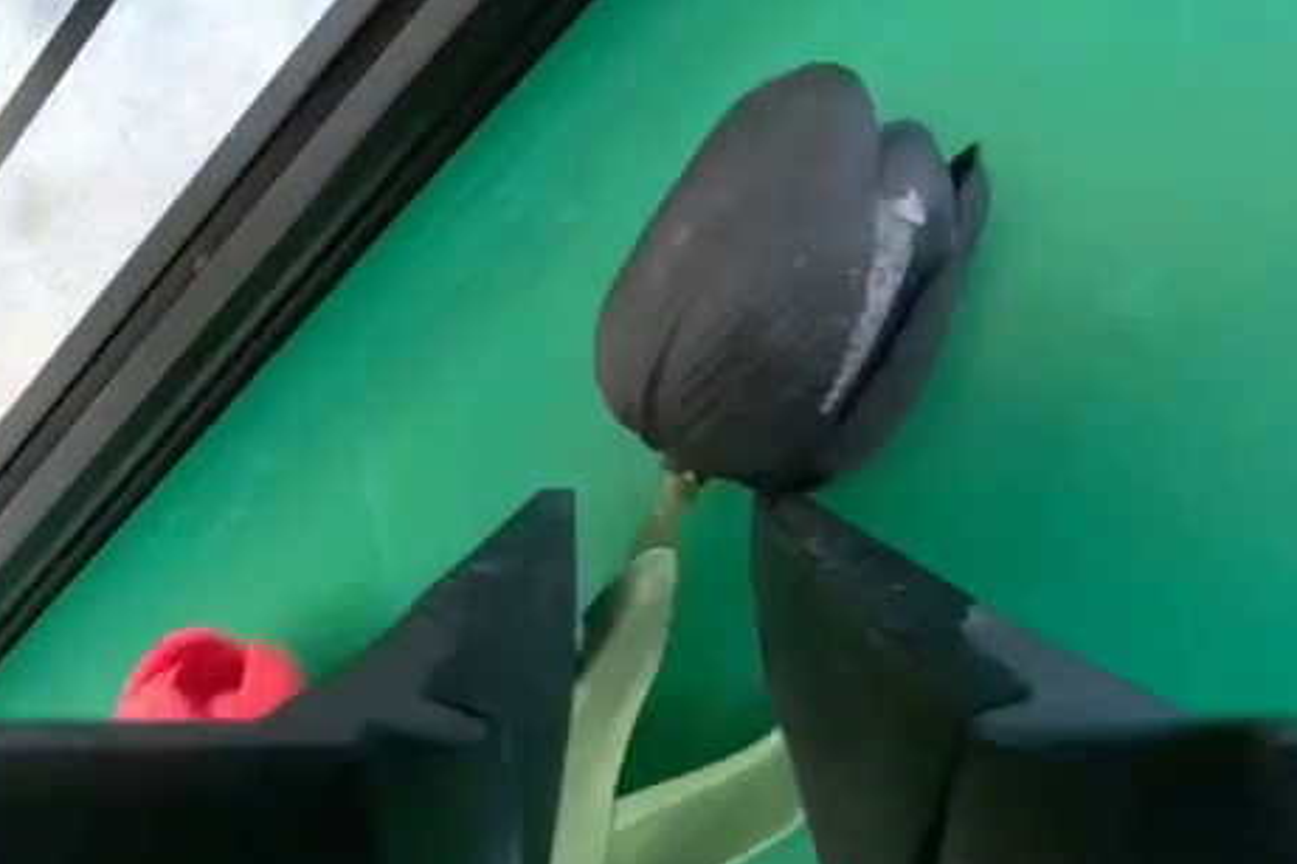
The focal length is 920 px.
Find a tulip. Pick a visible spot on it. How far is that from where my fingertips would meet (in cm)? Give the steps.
Where the fingertips would meet: at (677, 518), depth: about 10.9 cm
Tulip: at (794, 271), depth: about 9.2 cm
Forward = object depth - fingertip depth = 9.2 - 10.9 = -1.7 cm
Right of the fingertips: about 1.0 cm
Down from the fingertips: about -2.8 cm
Straight-line distance = sqrt(forward^2 + right^2 + down^2) = sqrt((-1.7)^2 + 1.0^2 + (-2.8)^2) = 3.4 cm
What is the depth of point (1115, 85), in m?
0.108
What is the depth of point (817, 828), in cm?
9.3
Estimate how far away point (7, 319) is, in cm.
157.3
